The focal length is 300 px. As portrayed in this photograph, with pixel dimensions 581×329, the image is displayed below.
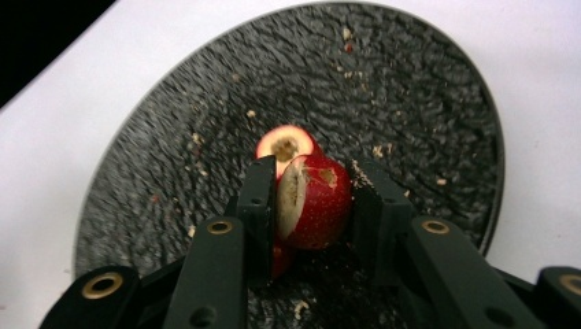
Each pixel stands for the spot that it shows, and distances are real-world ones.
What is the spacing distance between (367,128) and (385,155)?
1.7 centimetres

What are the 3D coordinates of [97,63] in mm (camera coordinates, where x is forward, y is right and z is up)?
(333, -216, 113)

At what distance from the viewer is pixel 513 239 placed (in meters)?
0.103

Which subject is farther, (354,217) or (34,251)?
(34,251)

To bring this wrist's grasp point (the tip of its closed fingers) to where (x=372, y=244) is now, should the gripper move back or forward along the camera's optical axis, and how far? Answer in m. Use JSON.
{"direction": "back", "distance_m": 0.035}

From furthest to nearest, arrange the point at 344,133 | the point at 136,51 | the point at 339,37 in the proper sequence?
the point at 136,51, the point at 339,37, the point at 344,133

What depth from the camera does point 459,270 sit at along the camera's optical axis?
0.054m

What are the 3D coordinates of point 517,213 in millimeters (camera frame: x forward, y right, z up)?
(106, 82, -18)

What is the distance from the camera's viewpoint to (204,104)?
18.9cm

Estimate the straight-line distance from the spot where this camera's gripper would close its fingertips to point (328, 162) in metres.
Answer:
0.022

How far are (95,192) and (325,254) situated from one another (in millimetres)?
143

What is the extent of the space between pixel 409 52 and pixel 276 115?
7.2 centimetres

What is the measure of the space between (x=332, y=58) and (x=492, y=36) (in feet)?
0.256

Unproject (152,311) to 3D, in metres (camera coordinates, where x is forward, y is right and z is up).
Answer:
(0.060, -0.028, -0.030)

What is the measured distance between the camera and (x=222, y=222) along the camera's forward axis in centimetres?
7.0

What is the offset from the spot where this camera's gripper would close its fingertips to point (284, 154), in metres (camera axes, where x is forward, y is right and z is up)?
(0.008, -0.011, 0.011)

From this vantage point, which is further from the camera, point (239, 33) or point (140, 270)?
point (239, 33)

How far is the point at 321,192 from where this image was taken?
8.5cm

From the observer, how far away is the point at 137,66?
0.292 meters

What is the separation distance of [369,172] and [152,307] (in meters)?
0.064

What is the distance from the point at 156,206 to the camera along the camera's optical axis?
16.4 cm

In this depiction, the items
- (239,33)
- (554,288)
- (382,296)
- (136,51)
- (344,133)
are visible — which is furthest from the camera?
(136,51)

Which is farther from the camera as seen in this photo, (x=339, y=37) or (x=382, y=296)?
(x=339, y=37)

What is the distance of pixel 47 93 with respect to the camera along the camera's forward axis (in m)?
0.345

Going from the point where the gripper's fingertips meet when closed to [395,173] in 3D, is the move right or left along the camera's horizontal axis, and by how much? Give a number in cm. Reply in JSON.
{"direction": "right", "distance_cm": 3.2}

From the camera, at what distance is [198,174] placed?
166 mm

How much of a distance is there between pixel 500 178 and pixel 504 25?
0.097 metres
